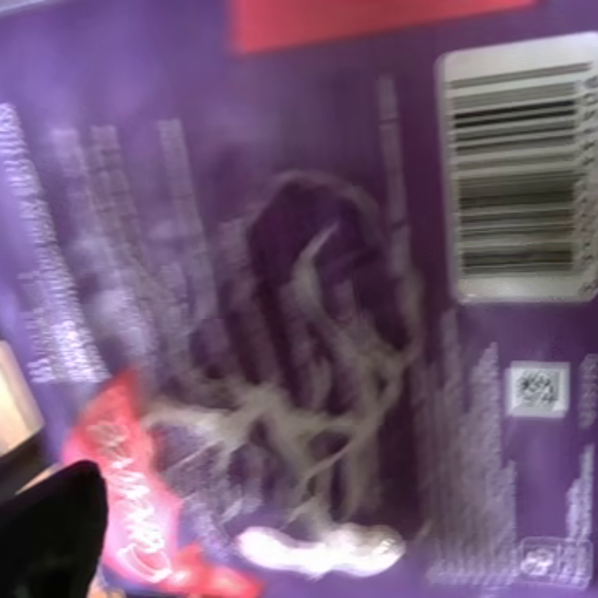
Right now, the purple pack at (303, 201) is 5.2 centimeters from the gripper tips.
